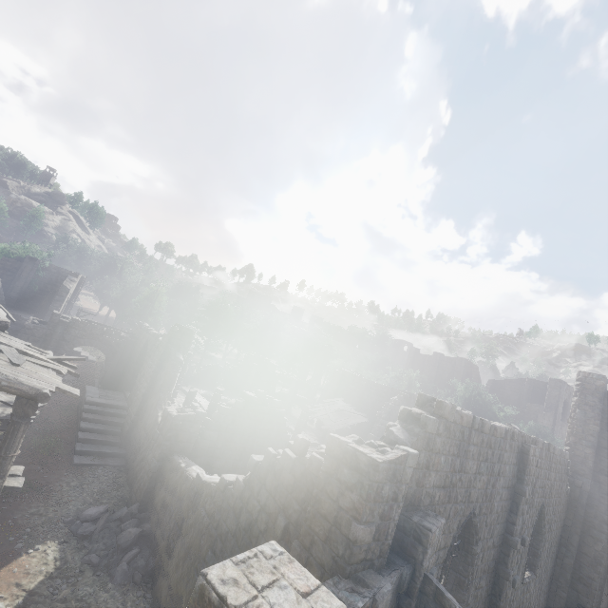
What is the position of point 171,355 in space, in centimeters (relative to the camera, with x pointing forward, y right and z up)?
(1723, -751, -294)

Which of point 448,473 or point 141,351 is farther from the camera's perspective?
point 141,351

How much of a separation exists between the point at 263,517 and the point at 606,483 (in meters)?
20.5

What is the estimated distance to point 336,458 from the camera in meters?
6.25

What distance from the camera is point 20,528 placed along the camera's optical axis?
33.7 ft

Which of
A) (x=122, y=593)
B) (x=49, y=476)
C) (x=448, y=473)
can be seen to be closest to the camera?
(x=448, y=473)

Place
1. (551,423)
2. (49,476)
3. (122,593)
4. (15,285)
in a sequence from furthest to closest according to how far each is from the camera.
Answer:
(551,423) → (15,285) → (49,476) → (122,593)

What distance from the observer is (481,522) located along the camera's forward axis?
32.1ft

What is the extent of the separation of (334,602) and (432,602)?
13.9ft

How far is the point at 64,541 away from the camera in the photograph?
34.3 feet

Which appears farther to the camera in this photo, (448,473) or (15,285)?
(15,285)

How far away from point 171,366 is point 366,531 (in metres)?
14.3

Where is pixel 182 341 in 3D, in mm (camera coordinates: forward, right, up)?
(18156, -7234, -2241)

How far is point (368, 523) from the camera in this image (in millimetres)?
5531

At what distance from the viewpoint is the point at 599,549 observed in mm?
16109

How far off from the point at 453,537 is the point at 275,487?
557cm

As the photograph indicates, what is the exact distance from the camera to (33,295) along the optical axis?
35.2m

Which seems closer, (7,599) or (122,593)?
(7,599)

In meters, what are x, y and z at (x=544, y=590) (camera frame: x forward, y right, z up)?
(15.79, 12.51, -14.88)

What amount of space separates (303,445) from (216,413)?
8.66 m

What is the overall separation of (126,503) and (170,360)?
6.67m

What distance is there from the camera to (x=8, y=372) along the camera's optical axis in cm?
832

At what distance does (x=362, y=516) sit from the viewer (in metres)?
5.45
